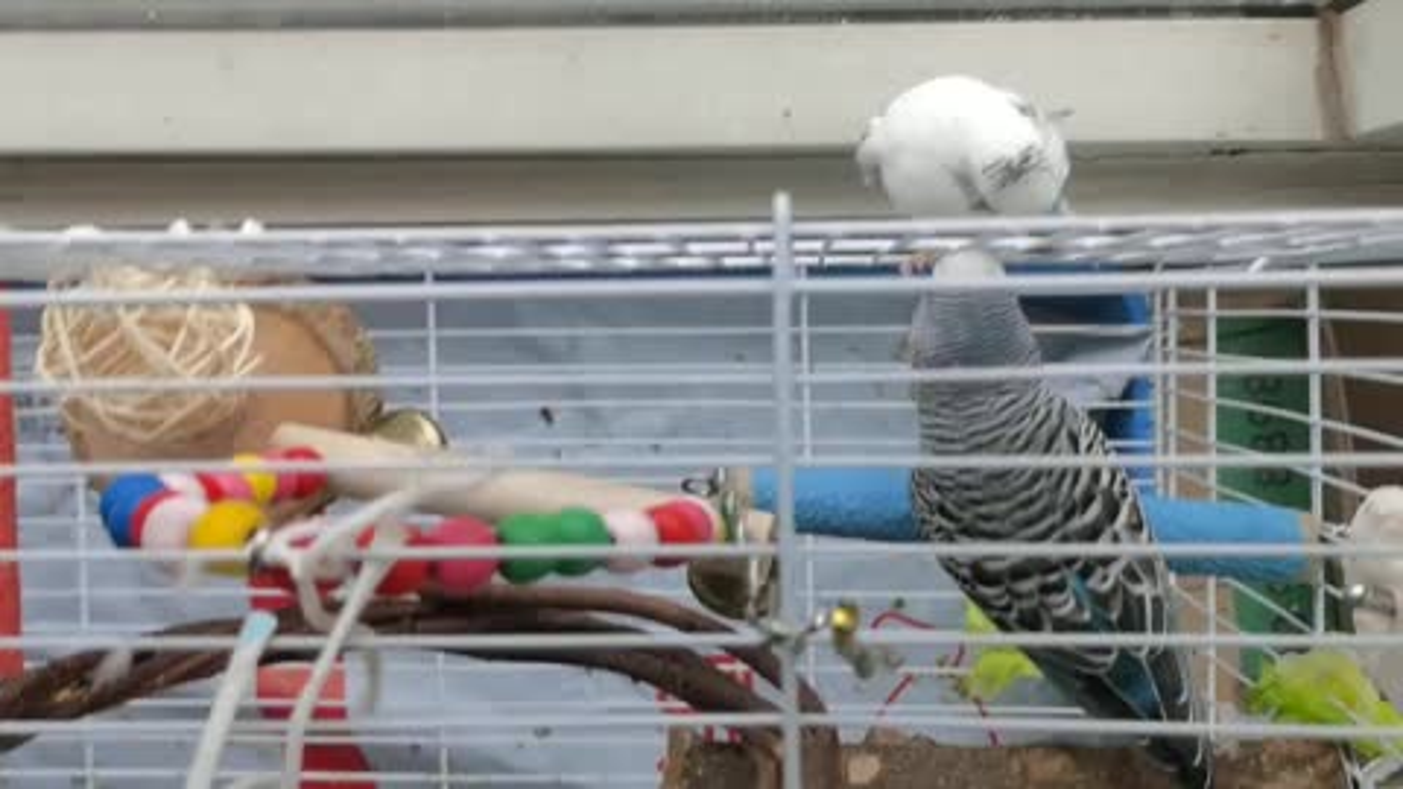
Prompt: The colorful bead toy at [258, 489] or the bell at [735, 571]: which one's larger?
Response: colorful bead toy

Prompt: Let me know the depth of the bell at [735, 571]. Answer in centimetres. Round it.
Response: 50

Prompt: Say the depth of the colorful bead toy at [258, 489]. Answer in centimetres. Round it.
Response: 44

